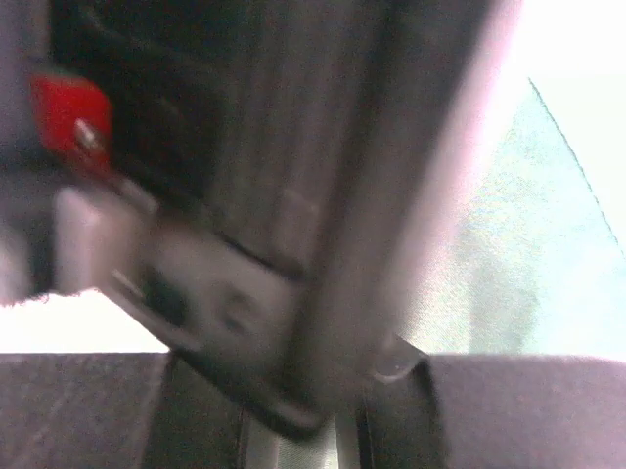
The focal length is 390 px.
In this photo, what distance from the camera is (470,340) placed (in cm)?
16.0

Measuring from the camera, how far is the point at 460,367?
0.034 meters

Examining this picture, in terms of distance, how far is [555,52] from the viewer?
132mm

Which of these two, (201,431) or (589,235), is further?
(589,235)

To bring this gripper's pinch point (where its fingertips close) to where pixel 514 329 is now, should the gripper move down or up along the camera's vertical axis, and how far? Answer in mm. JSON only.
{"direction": "down", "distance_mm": 19}

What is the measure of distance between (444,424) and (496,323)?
0.142 metres

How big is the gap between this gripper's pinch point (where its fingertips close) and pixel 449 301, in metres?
0.057

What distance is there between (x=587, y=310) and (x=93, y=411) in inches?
7.17

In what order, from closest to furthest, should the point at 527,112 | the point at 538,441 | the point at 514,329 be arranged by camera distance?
the point at 538,441 < the point at 527,112 < the point at 514,329

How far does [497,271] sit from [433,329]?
35mm

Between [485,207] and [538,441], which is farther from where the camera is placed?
[485,207]

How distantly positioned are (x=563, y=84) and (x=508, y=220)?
51 millimetres

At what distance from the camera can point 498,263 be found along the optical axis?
15.1cm

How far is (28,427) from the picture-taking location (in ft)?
0.101

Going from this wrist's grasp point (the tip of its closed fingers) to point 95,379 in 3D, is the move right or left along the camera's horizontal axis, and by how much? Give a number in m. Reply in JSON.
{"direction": "left", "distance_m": 0.018}

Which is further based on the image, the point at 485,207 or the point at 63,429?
the point at 485,207

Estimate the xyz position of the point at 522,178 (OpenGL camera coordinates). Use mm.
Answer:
(78, 23, -143)

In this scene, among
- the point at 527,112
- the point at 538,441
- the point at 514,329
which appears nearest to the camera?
the point at 538,441

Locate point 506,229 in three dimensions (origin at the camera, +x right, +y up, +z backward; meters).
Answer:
(0.075, 0.004, -0.148)

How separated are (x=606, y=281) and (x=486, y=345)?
0.177ft

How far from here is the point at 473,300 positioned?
155 mm

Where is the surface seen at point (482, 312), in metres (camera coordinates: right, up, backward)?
(0.069, -0.030, -0.157)

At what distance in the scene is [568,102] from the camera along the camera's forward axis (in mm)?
137

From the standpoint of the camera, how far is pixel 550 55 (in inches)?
5.22

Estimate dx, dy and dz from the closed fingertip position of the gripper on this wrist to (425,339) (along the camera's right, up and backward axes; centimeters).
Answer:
(4.8, -2.3, -1.1)

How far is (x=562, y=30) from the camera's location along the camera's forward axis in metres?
0.131
